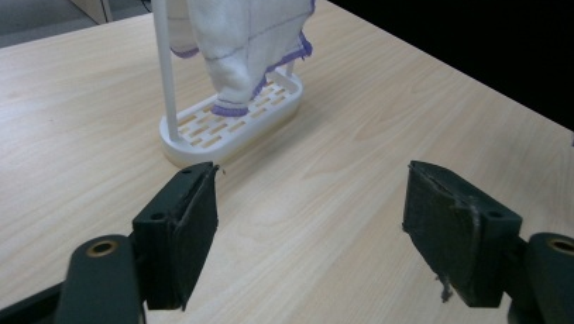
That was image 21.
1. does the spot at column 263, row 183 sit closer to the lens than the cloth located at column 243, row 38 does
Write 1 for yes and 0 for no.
0
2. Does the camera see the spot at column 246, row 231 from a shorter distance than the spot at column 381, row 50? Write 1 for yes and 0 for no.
1
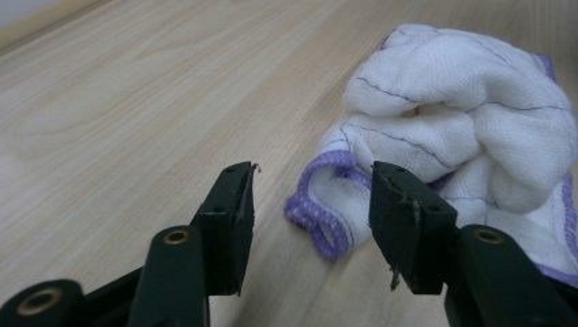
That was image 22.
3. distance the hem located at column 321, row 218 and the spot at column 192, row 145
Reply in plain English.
A straight line from the hem located at column 321, row 218 to the spot at column 192, row 145 would be 7.0 centimeters long.
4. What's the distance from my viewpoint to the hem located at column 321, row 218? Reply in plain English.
The hem located at column 321, row 218 lies at roughly 11.8 centimeters from the camera.
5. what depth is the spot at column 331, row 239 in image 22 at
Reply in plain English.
The spot at column 331, row 239 in image 22 is at a depth of 11.8 centimeters.
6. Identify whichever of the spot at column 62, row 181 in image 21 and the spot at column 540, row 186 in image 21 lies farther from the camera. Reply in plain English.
For the spot at column 62, row 181 in image 21 versus the spot at column 540, row 186 in image 21, the deeper object is the spot at column 540, row 186 in image 21.
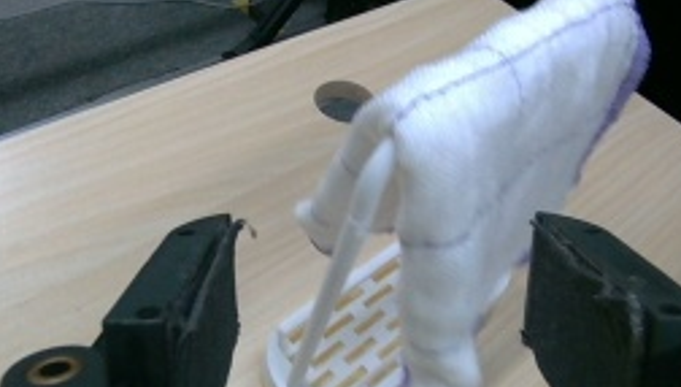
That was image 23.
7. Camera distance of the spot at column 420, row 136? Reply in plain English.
The spot at column 420, row 136 has a depth from the camera of 15.3 centimeters.
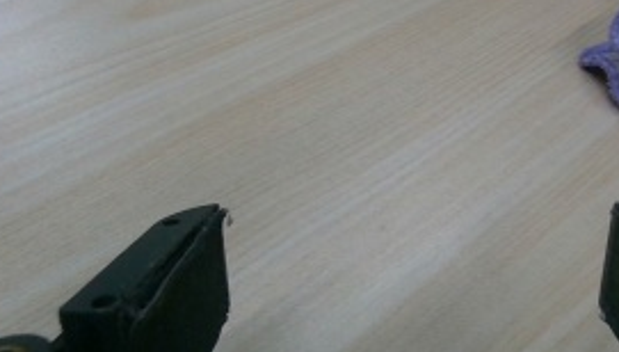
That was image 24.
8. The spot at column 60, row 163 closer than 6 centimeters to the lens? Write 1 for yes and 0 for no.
0
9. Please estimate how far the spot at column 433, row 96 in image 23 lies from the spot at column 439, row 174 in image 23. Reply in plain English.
distance from the spot at column 433, row 96 in image 23 to the spot at column 439, row 174 in image 23 is roughly 2.1 centimeters
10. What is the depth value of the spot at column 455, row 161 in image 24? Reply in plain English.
Seen from the camera, the spot at column 455, row 161 in image 24 lies at a depth of 14.3 centimeters.
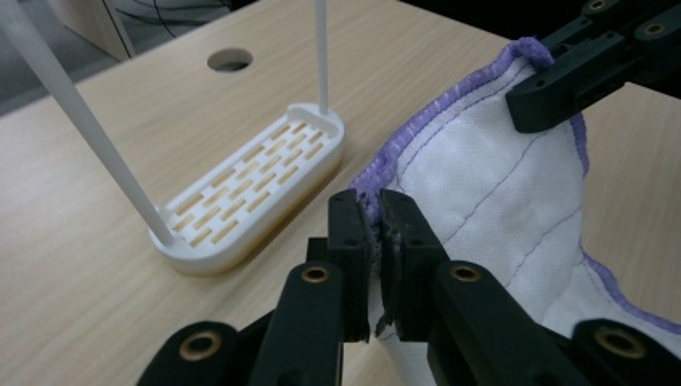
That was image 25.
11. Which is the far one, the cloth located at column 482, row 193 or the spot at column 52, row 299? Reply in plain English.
Of the cloth located at column 482, row 193 and the spot at column 52, row 299, the camera is farther from the spot at column 52, row 299.
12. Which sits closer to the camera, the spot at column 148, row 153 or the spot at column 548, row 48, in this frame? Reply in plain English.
The nearer to the camera, of the spot at column 148, row 153 and the spot at column 548, row 48, is the spot at column 548, row 48.
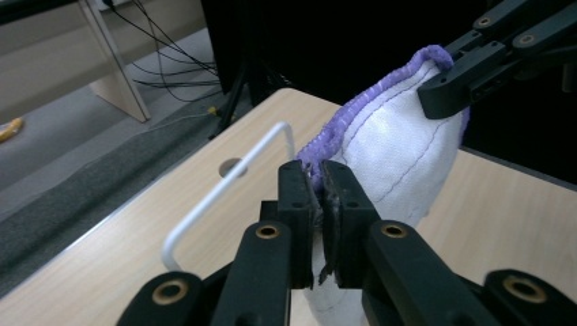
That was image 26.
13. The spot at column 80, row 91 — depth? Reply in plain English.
In camera coordinates, the spot at column 80, row 91 has a depth of 191.3 centimeters.
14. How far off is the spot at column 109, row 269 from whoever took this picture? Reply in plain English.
In this image, the depth of the spot at column 109, row 269 is roughly 38.5 centimeters.
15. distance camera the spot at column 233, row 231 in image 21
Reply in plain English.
The spot at column 233, row 231 in image 21 sits 24.2 centimeters from the camera.
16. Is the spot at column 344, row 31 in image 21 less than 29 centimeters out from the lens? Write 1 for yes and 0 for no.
0
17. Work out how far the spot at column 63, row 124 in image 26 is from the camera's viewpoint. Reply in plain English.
From the lens, the spot at column 63, row 124 in image 26 is about 169.2 centimeters away.
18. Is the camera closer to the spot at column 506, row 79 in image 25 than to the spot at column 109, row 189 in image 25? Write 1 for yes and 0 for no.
1
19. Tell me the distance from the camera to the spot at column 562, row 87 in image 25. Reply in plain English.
The camera is separated from the spot at column 562, row 87 in image 25 by 12.8 centimeters.
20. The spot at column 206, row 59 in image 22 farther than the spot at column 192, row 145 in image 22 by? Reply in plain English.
The range offset of the spot at column 206, row 59 in image 22 beyond the spot at column 192, row 145 in image 22 is 3.7 centimeters.
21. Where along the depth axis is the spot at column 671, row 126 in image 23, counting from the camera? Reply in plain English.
The distance between the lens and the spot at column 671, row 126 in image 23 is 51.7 centimeters.
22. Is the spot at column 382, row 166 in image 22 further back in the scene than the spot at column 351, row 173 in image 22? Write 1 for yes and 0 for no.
0
